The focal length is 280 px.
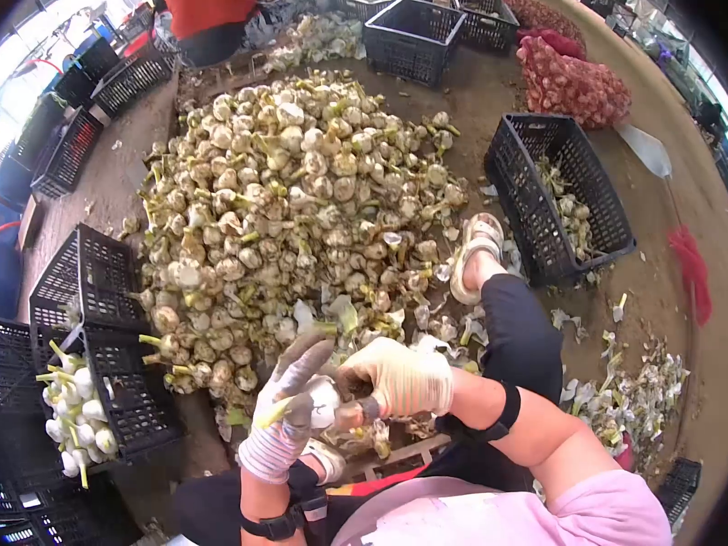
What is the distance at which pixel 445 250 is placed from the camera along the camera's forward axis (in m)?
0.719

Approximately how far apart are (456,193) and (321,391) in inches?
24.61

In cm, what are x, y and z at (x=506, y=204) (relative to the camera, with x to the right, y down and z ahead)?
(42.2, -20.4, 73.1)

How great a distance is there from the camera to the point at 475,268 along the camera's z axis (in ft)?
2.002

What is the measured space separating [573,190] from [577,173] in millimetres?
58

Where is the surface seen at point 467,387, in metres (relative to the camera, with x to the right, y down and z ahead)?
(0.104, 0.112, 0.247)

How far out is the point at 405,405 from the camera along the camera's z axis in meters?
0.234

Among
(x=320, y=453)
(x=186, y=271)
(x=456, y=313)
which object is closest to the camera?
(x=186, y=271)

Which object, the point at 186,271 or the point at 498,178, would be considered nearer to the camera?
the point at 186,271

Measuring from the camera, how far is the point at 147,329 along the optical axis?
56.5 centimetres

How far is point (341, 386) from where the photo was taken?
9.98 inches

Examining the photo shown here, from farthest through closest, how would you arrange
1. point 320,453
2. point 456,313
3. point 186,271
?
1. point 456,313
2. point 320,453
3. point 186,271

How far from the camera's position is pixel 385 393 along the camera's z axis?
0.235m

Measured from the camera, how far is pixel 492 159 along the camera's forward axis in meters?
0.723

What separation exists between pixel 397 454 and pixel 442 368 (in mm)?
461

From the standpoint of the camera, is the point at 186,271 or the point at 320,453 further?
the point at 320,453

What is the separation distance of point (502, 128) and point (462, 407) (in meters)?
0.686

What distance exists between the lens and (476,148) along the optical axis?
0.828 m

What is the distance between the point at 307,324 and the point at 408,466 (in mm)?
437

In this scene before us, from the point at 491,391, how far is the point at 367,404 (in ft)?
0.420

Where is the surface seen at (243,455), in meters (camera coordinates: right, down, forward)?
(-0.119, 0.183, 0.217)

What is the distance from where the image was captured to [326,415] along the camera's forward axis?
0.235 metres
